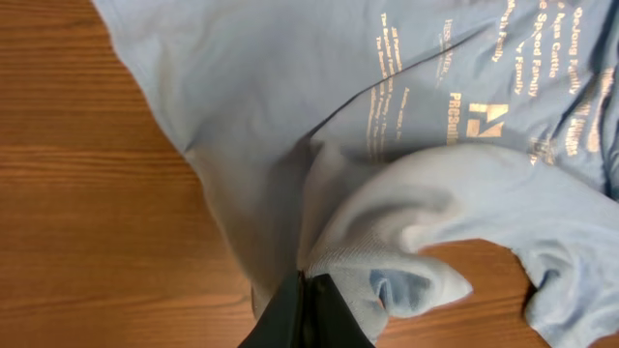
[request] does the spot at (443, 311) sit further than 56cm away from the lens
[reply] no
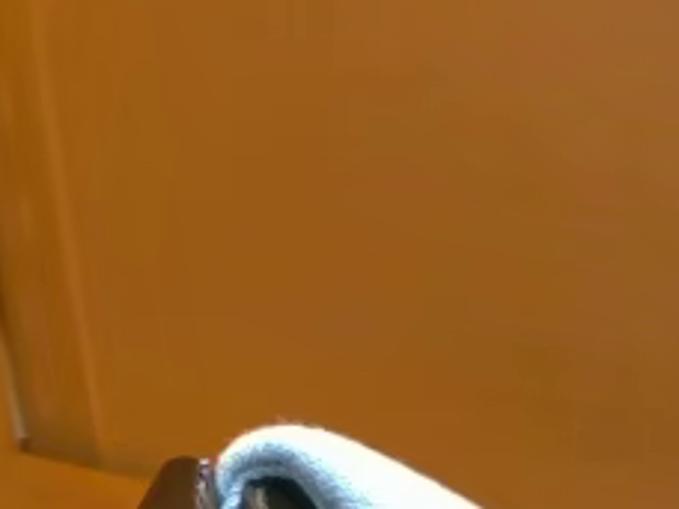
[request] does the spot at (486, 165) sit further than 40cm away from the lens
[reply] yes
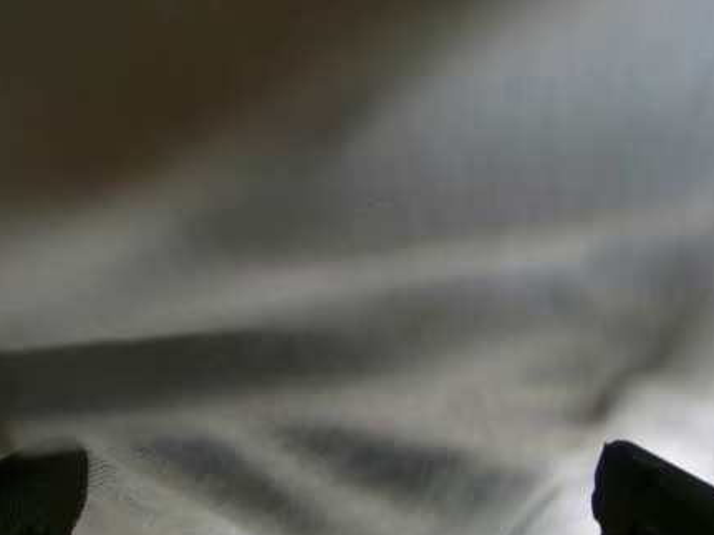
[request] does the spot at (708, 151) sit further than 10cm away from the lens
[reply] no
